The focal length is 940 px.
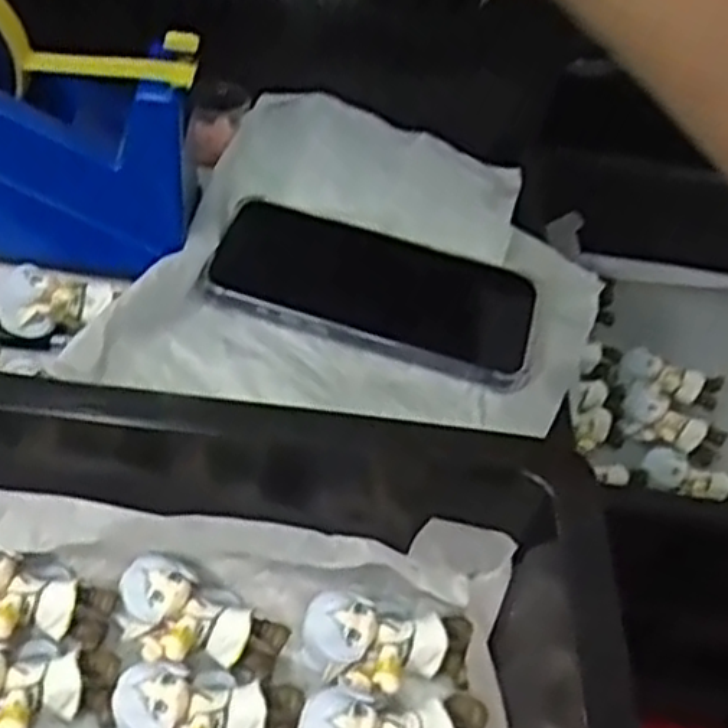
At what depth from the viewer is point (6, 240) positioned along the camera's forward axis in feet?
1.50

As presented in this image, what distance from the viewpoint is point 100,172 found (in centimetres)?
43.4

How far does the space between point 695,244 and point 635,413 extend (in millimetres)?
149

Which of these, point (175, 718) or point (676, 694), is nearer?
point (175, 718)

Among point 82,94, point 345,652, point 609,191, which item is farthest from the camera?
point 609,191

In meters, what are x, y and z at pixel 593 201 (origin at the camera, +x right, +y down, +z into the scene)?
(0.154, -0.110, 0.692)

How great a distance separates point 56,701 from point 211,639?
0.191 feet

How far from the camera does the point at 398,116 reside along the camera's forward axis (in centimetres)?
55.4

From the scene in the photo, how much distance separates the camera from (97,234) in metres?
0.45

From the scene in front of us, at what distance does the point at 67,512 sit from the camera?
0.31 metres

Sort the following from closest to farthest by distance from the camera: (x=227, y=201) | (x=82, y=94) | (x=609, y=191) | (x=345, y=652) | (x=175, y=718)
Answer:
(x=175, y=718) < (x=345, y=652) < (x=82, y=94) < (x=227, y=201) < (x=609, y=191)

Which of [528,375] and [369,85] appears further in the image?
[369,85]

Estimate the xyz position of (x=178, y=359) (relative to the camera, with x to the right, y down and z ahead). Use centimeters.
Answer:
(-8.5, -0.2, 42.3)

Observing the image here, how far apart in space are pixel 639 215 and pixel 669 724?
35.2cm

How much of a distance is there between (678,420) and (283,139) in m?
0.30

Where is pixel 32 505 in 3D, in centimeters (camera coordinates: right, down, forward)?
(-11.3, 4.8, 30.8)

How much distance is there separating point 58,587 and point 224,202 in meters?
0.25

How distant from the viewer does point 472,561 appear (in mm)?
345

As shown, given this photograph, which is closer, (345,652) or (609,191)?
(345,652)

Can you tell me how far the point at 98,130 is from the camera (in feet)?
1.45

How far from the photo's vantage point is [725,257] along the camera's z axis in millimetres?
714

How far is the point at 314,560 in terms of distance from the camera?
33.4 centimetres

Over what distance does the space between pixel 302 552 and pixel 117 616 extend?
0.241 ft
